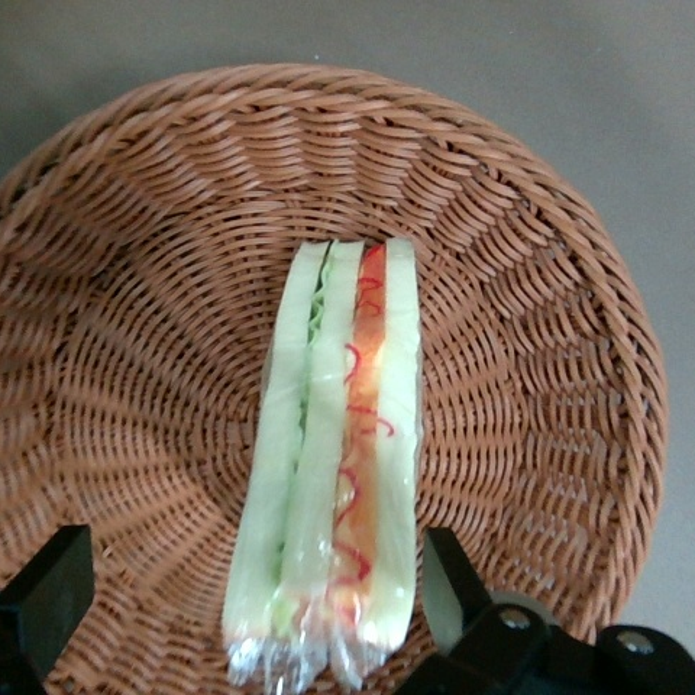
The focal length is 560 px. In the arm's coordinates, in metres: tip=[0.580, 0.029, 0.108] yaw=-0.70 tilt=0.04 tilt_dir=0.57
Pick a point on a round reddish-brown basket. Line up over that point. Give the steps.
Round reddish-brown basket: pixel (94, 326)
Going straight down, the gripper lands at: (261, 534)
Error right in the image ≈ -0.080 m
Error up in the image ≈ 0.054 m
Image right, in the arm's axes = (cos(yaw), sin(yaw)) = (cos(-0.70), sin(-0.70)) = (0.765, -0.644)
Image up, in the arm's axes = (-sin(yaw), cos(yaw)) = (0.644, 0.765)
Move = error right * image right + error up * image up = -0.080 * (0.765, -0.644) + 0.054 * (0.644, 0.765) = (-0.026, 0.093) m
Goal = tip + move = (0.580, 0.029) + (-0.026, 0.093) = (0.554, 0.122) m
Length of the move = sqrt((-0.026)^2 + 0.093^2) = 0.097 m
Lined up already (within 0.02 m)? 0.097 >= 0.02, so no
